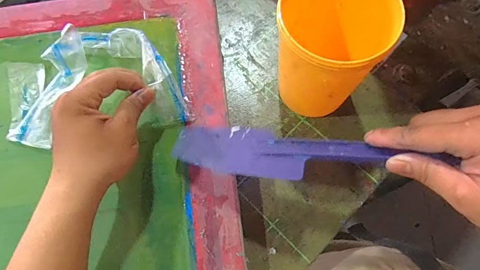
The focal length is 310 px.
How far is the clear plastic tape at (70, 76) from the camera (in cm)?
29.1
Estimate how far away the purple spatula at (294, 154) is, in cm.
24.7
